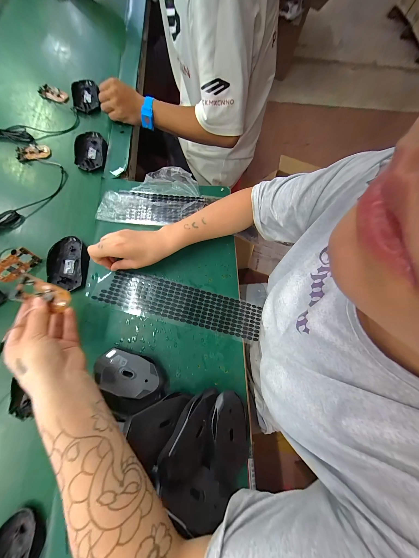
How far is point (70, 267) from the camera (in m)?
0.341
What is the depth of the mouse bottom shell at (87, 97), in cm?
48.5
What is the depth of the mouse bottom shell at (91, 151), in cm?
43.3
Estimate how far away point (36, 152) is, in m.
0.415
